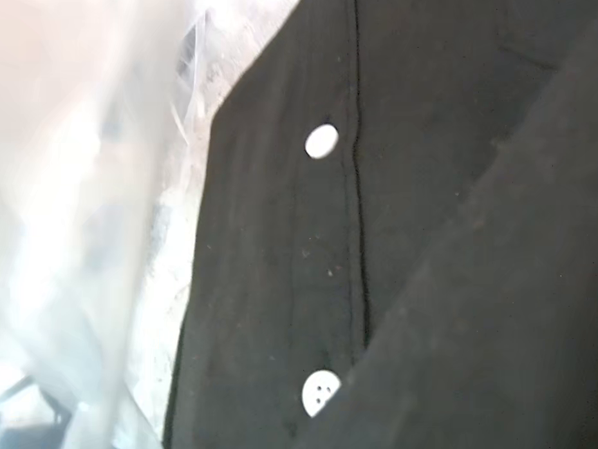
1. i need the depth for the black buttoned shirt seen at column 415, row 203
136 millimeters
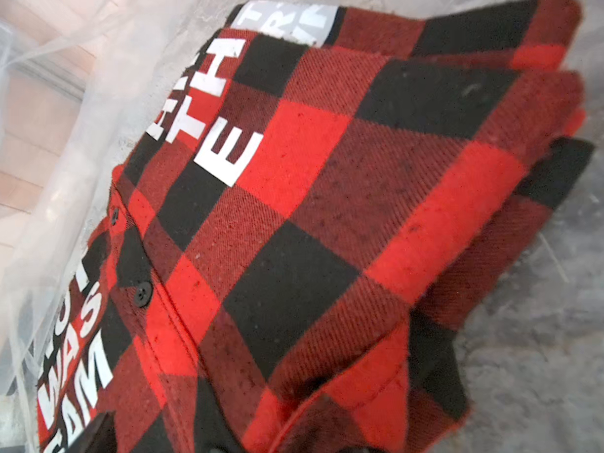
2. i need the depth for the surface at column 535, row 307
123 millimeters
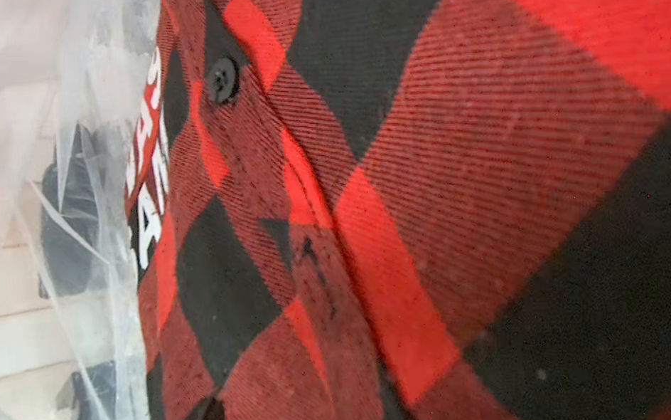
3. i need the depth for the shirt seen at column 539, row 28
58 millimeters
